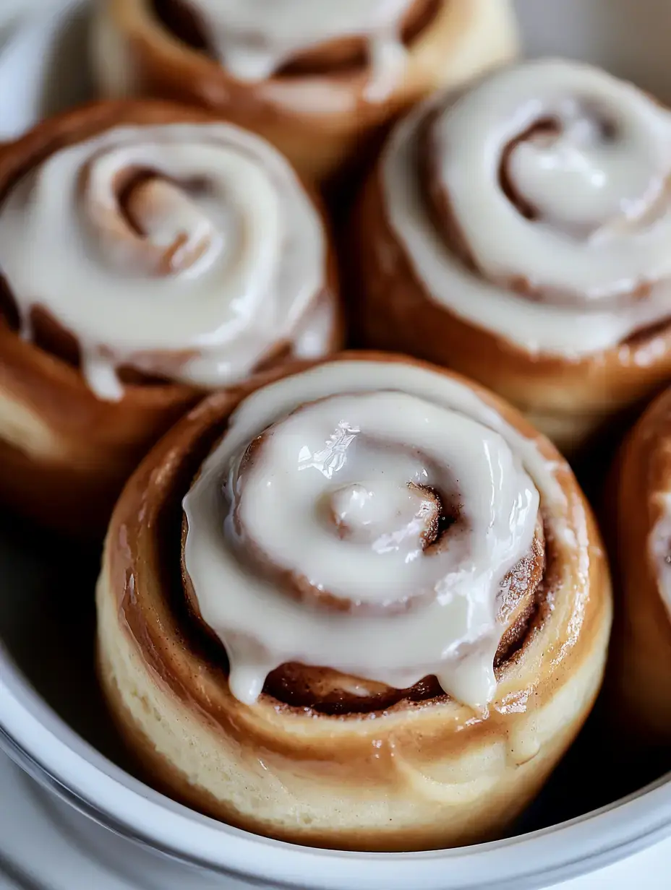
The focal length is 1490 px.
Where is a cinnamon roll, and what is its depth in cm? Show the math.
Pixel: (353, 609)
Edge pixels: (97, 598), (607, 616)
Apparent size = sqrt((607 - 97)^2 + (616 - 598)^2) = 510 px
True size ≈ 8.0 cm
Depth = focal length * true size / apparent size = 1490 * 8.0 / 510 = 23.4 cm
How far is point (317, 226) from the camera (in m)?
0.287
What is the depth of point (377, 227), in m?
0.288
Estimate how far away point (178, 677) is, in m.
0.231
